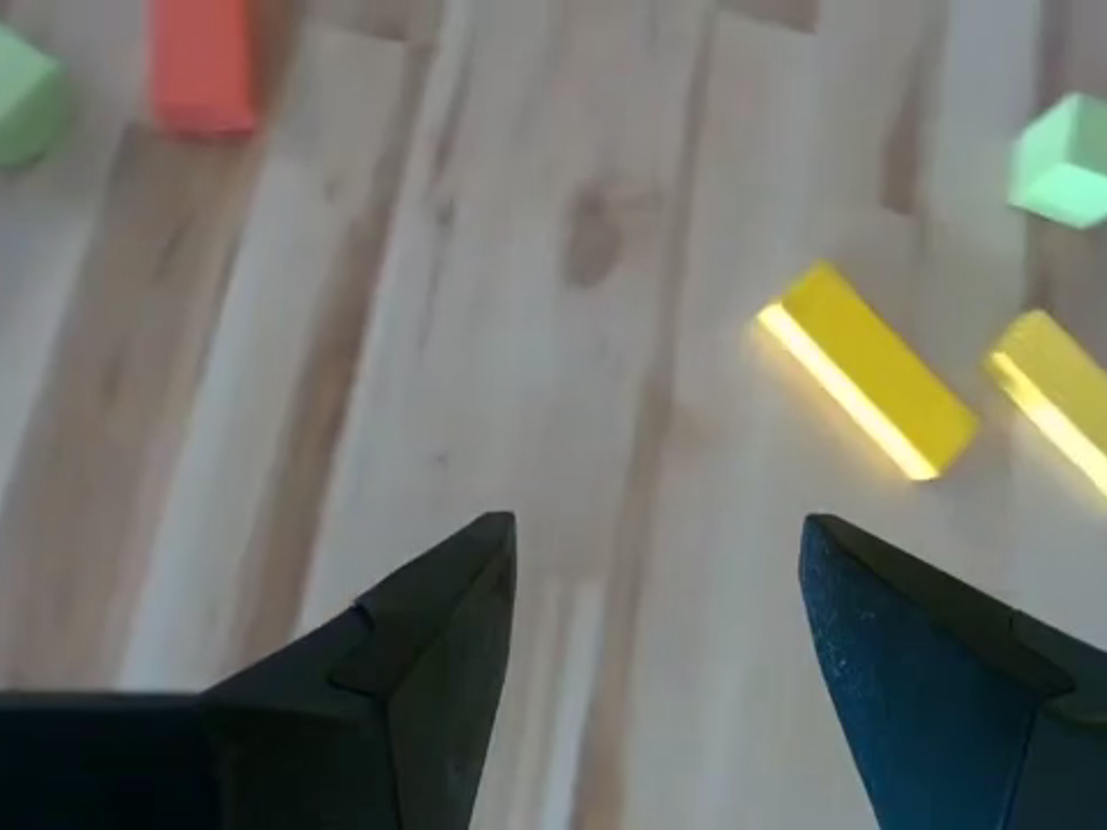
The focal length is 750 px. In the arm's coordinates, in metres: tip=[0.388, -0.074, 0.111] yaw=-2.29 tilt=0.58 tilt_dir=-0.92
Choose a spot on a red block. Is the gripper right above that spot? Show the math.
Red block: at (220, 61)
Where the gripper would land: (586, 570)
Error right in the picture ≈ -0.117 m
Error up in the picture ≈ 0.154 m
Picture right, in the arm's axes = (cos(yaw), sin(yaw)) = (cos(-2.29), sin(-2.29)) = (-0.659, -0.752)
Picture up, in the arm's axes = (-sin(yaw), cos(yaw)) = (0.752, -0.659)
Move = error right × picture right + error up × picture up = -0.117 × (-0.659, -0.752) + 0.154 × (0.752, -0.659) = (0.193, -0.014) m
Goal = tip + move = (0.388, -0.074) + (0.193, -0.014) = (0.581, -0.088) m
Distance to move = √(0.193² + (-0.014)²) = 0.194 m
Lined up (within 0.02 m)? 0.194 ≥ 0.02, so no
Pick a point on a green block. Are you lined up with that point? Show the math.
Green block: at (1087, 148)
Where the gripper would land: (586, 570)
Error right in the picture ≈ 0.167 m
Error up in the picture ≈ 0.139 m
Picture right, in the arm's axes = (cos(yaw), sin(yaw)) = (cos(-2.29), sin(-2.29)) = (-0.659, -0.752)
Picture up, in the arm's axes = (-sin(yaw), cos(yaw)) = (0.752, -0.659)
Move = error right × picture right + error up × picture up = 0.167 × (-0.659, -0.752) + 0.139 × (0.752, -0.659) = (-0.006, -0.217) m
Goal = tip + move = (0.388, -0.074) + (-0.006, -0.217) = (0.382, -0.291) m
Distance to move = √((-0.006)² + (-0.217)²) = 0.217 m
Lined up (within 0.02 m)? 0.217 ≥ 0.02, so no
